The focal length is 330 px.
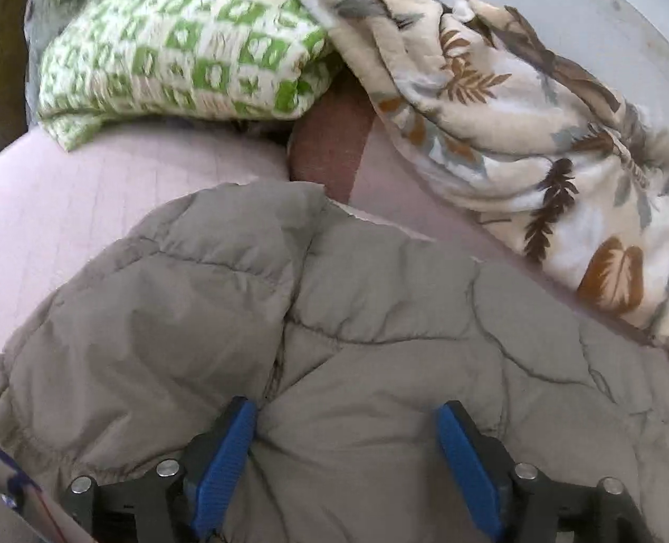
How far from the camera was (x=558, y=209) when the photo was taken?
31.8 centimetres

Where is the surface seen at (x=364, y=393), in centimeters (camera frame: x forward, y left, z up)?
(11.6, -1.1, -4.6)

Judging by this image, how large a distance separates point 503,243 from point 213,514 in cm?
39.7

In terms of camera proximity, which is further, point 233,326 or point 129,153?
point 129,153

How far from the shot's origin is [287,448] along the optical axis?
4.02 inches

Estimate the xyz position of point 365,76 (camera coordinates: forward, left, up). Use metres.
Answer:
(0.279, -0.028, 0.196)

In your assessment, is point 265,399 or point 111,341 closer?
point 111,341

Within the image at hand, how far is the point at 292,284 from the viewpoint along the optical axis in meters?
0.14

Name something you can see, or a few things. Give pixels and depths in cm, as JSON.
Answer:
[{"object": "grey puffer jacket", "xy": [352, 314], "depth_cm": 13.6}, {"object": "leaf-print blanket", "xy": [536, 167], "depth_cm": 30.8}]

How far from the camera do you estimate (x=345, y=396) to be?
0.377 ft

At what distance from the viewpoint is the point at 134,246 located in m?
0.13

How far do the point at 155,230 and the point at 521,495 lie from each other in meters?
0.18

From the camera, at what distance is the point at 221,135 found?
38.8 centimetres

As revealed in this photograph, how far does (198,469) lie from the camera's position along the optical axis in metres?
0.07

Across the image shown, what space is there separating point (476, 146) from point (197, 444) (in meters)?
0.35

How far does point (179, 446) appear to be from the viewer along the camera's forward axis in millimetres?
90

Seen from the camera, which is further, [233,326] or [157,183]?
[157,183]

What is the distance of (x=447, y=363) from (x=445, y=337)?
1.4 cm
